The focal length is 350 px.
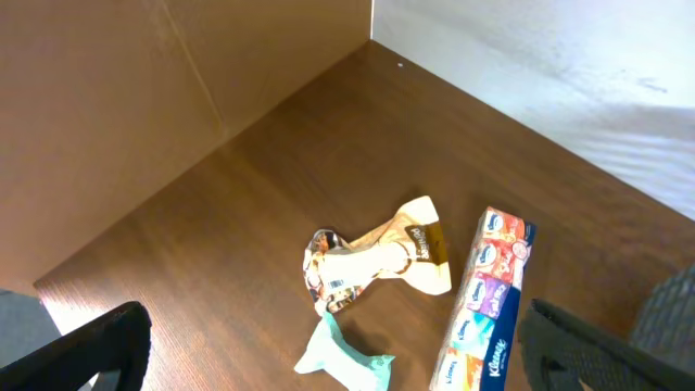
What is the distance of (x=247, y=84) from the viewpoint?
0.643 m

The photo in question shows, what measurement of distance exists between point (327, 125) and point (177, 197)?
307 millimetres

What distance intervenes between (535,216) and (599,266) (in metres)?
0.115

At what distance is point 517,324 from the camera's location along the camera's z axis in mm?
492

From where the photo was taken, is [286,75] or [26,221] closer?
[26,221]

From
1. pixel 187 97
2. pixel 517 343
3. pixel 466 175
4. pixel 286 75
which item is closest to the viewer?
pixel 517 343

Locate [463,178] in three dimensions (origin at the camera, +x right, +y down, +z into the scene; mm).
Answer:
(203, -32, 625)

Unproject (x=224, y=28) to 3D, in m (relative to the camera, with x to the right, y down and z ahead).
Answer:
(-0.193, -0.261, 0.545)

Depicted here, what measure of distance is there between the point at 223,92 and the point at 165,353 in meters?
0.422

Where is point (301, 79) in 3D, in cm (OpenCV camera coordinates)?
(-9.9, -24.6, 74.1)

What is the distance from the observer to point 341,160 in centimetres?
65.3

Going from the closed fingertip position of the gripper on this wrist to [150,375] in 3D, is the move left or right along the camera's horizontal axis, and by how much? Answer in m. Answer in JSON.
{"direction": "left", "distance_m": 0.047}

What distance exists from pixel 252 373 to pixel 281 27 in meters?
0.560

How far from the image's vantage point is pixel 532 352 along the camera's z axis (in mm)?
90

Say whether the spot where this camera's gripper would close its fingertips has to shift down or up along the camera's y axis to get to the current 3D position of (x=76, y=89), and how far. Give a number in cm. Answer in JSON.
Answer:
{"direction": "up", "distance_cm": 17.0}

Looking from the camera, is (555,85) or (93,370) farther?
(555,85)

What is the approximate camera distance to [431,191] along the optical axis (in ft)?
2.010

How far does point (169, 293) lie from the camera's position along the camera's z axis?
0.536 metres

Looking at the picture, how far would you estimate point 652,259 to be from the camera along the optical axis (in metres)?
0.539

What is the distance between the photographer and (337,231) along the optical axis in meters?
0.580

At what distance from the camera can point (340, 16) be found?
0.715 m

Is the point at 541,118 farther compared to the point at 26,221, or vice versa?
the point at 541,118

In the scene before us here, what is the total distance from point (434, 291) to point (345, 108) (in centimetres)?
40.3

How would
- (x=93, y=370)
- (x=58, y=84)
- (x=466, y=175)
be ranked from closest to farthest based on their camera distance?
(x=93, y=370)
(x=58, y=84)
(x=466, y=175)

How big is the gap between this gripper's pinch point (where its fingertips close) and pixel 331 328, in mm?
400

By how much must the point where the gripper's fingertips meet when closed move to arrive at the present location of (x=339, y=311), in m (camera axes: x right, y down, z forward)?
(-0.013, 0.134, 0.420)

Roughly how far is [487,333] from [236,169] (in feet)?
1.603
